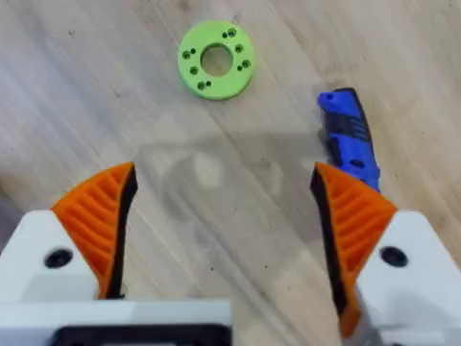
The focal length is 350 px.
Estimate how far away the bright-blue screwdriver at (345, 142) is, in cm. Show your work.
Actual span ≈ 5.3 cm
Edge pixels: (326, 147), (370, 136)
Apparent span = sqrt((370 - 326)^2 + (147 - 136)^2) = 45 px
Distance from the camera = focal length * actual span / apparent span = 350 * 5.3 / 45 = 41.2 cm
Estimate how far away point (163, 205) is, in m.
0.439
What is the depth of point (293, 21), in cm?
41.7
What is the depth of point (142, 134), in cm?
42.6
